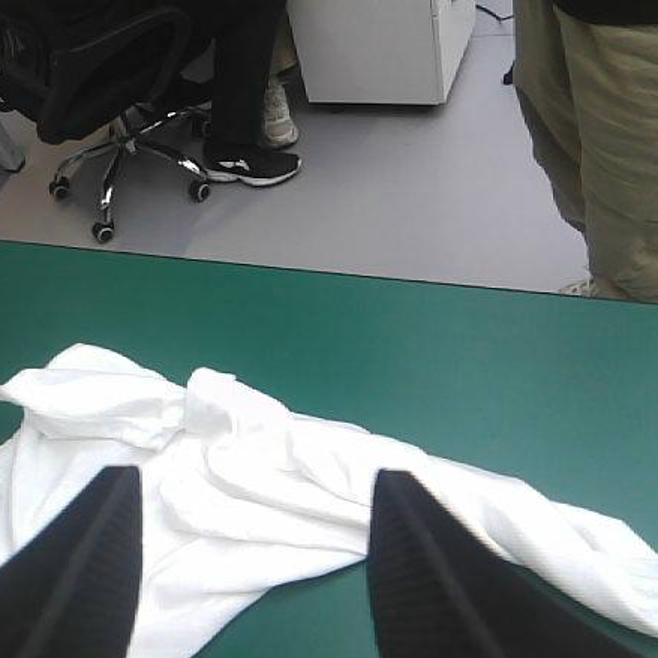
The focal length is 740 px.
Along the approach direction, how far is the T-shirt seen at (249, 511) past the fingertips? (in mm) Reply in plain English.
The fingertips would draw level with the T-shirt seen at (249, 511) after a forward move of 349mm.
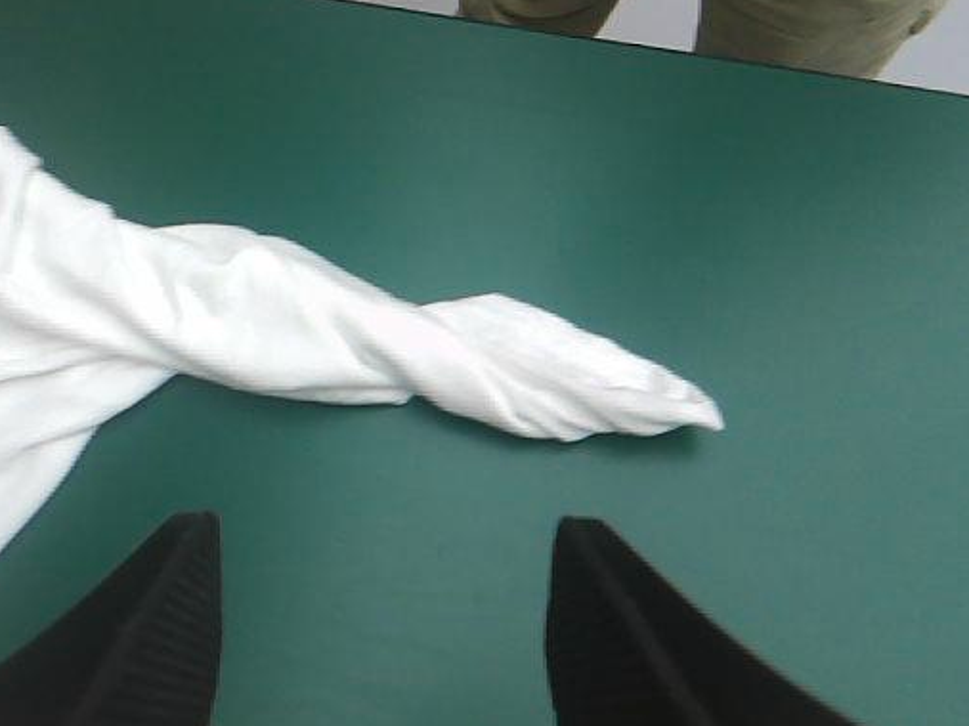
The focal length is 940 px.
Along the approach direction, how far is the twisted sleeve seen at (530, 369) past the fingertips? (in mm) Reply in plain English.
The fingertips would draw level with the twisted sleeve seen at (530, 369) after a forward move of 290mm.
